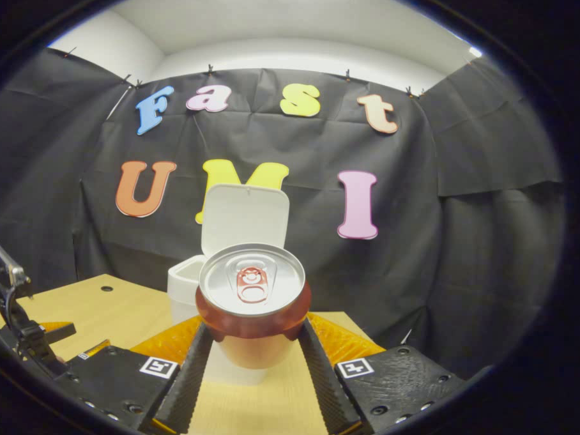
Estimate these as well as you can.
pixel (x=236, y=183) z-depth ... 77.0 centimetres
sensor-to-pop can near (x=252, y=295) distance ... 9.1 centimetres
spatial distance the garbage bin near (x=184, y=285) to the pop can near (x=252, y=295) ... 21.9 centimetres
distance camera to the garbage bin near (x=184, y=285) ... 25.0 centimetres
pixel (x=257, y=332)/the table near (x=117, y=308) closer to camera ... pixel (x=257, y=332)
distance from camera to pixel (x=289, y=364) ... 39.1 centimetres
